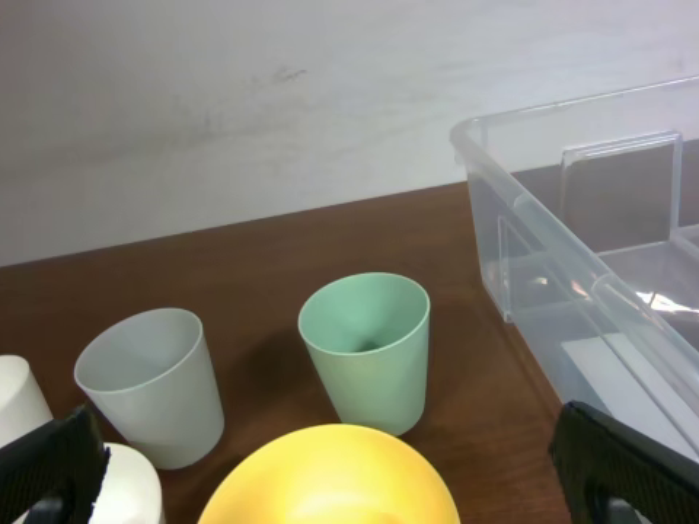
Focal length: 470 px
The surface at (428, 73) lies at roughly 56.0 centimetres from the camera.
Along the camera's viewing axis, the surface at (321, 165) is 60.6 centimetres out.
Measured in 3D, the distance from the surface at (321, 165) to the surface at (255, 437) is 37.9 centimetres.
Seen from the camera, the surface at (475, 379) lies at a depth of 33.0 centimetres.
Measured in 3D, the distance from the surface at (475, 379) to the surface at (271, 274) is 25.1 centimetres.
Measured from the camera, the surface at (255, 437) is 31.6 centimetres away.
